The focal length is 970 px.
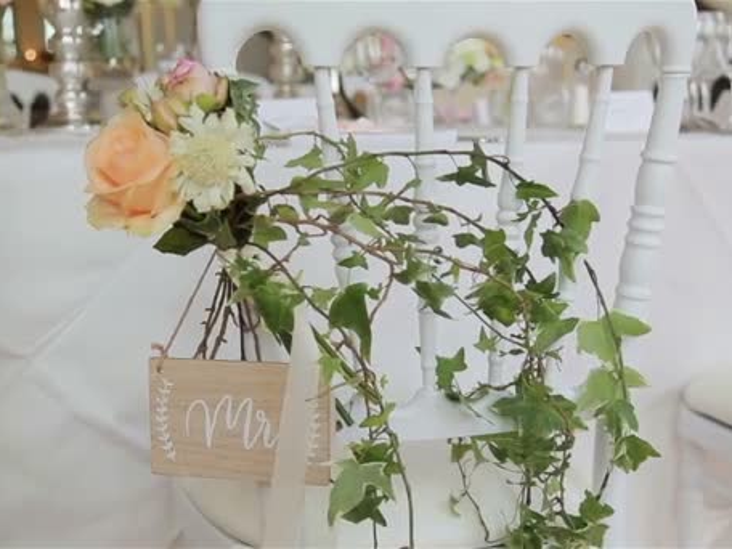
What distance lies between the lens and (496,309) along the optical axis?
628 mm

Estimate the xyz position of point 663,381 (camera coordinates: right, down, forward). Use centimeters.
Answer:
(35, 12, 113)

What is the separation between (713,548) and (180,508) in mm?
732

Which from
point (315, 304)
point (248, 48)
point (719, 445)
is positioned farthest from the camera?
point (248, 48)

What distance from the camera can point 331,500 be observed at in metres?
0.56

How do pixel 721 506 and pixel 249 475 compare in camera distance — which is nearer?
pixel 249 475

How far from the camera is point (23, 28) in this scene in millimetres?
1879

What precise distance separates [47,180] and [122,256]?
0.10 metres

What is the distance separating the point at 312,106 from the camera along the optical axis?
1.33 meters

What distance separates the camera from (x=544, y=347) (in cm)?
63

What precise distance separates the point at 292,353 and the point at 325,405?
46mm

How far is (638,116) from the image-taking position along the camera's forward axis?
1398 mm

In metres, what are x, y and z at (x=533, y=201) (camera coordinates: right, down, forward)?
(0.12, -0.05, 0.67)

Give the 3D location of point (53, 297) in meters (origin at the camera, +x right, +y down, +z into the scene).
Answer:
(-0.30, 0.02, 0.93)

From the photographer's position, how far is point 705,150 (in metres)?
1.08

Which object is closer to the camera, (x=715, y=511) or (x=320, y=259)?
(x=320, y=259)

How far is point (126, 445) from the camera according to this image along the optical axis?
39.1 inches

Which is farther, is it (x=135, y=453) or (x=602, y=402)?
(x=135, y=453)

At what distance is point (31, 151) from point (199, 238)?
0.39 m

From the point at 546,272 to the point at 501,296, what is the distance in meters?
0.40

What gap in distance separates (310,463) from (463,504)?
0.20 meters

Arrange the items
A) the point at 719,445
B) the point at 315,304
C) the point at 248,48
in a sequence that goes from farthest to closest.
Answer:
the point at 248,48 > the point at 719,445 > the point at 315,304

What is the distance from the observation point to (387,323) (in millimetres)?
1006
